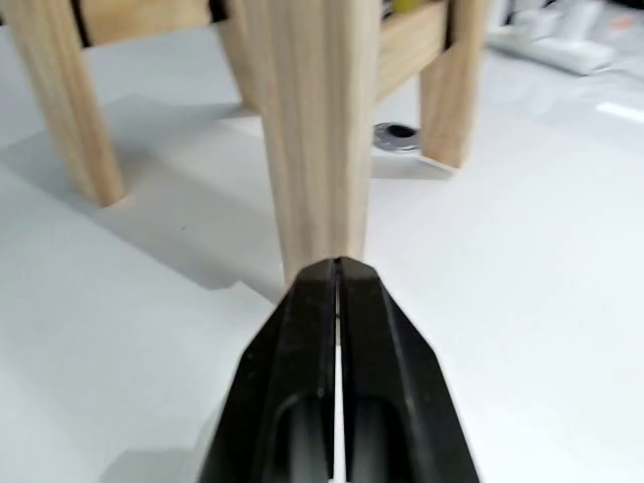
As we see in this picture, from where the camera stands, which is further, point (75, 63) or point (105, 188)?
point (105, 188)

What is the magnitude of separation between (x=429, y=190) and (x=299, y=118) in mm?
172

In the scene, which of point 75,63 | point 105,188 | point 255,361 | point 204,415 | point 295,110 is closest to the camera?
point 255,361

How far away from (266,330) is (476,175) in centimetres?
26.0

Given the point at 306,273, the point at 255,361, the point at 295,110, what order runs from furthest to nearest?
the point at 295,110 > the point at 306,273 > the point at 255,361

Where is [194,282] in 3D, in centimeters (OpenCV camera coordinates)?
(-7.4, 1.5, 17.3)

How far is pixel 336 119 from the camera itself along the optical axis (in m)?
0.102

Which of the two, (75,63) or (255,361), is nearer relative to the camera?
(255,361)

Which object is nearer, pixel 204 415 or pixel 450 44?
pixel 204 415

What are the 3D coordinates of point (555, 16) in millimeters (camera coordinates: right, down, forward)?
(368, -383, 478)

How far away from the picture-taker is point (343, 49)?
8.9 cm

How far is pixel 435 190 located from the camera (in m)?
0.251

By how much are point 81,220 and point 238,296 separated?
0.133 metres

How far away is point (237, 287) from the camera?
0.172m

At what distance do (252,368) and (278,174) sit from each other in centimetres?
8.3

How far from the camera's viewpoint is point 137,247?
19.0cm

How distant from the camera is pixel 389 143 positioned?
0.963ft

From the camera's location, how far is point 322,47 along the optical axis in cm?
9.0

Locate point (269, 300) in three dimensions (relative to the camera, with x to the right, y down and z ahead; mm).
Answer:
(-31, 24, 168)

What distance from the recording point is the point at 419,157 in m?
0.282

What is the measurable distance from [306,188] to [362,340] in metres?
0.076

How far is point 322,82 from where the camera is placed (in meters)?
0.096
